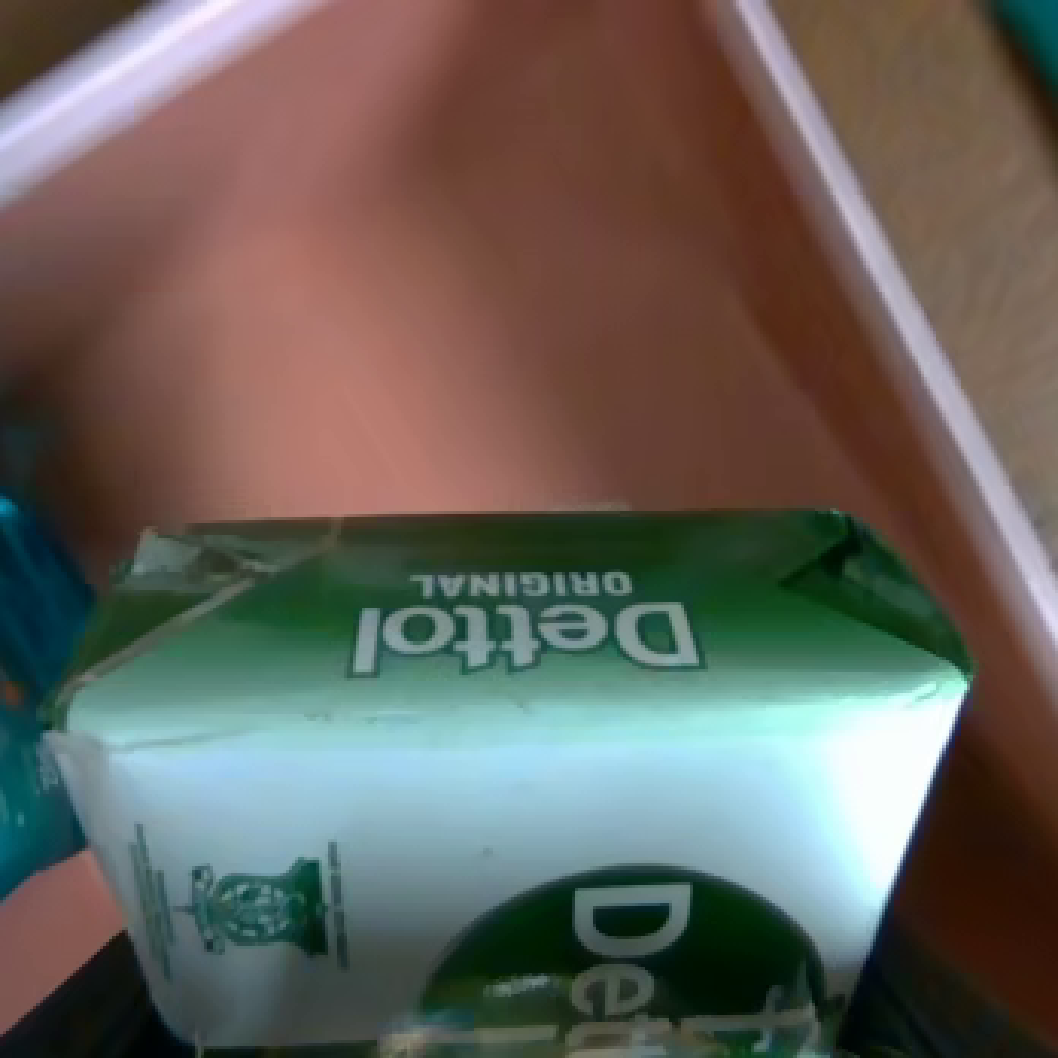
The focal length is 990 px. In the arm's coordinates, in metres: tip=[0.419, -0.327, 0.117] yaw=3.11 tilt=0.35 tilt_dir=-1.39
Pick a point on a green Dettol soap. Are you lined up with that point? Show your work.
Green Dettol soap: at (500, 761)
Spot straight below the gripper: (516, 898)
Offset right in the image ≈ 0.001 m
Offset up in the image ≈ 0.027 m
Image right, in the arm's axes = (cos(yaw), sin(yaw)) = (cos(3.11), sin(3.11)) = (-1.000, 0.032)
Image up, in the arm's axes = (-sin(yaw), cos(yaw)) = (-0.032, -1.000)
Move = offset right * image right + offset up * image up = 0.001 * (-1.000, 0.032) + 0.027 * (-0.032, -1.000) = (-0.002, -0.027) m
New position = tip + move = (0.419, -0.327) + (-0.002, -0.027) = (0.417, -0.354) m
Length of the move = sqrt((-0.002)^2 + (-0.027)^2) = 0.027 m
Lined up (within 0.02 m)? 0.027 >= 0.02, so no
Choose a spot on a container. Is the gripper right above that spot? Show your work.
Container: at (372, 256)
Spot straight below the gripper: (516, 898)
Offset right in the image ≈ -0.042 m
Offset up in the image ≈ 0.081 m
Image right, in the arm's axes = (cos(yaw), sin(yaw)) = (cos(3.11), sin(3.11)) = (-1.000, 0.032)
Image up, in the arm's axes = (-sin(yaw), cos(yaw)) = (-0.032, -1.000)
Move = offset right * image right + offset up * image up = -0.042 * (-1.000, 0.032) + 0.081 * (-0.032, -1.000) = (0.039, -0.082) m
New position = tip + move = (0.419, -0.327) + (0.039, -0.082) = (0.458, -0.409) m
Length of the move = sqrt(0.039^2 + (-0.082)^2) = 0.091 m
Lined up (within 0.02 m)? 0.091 >= 0.02, so no
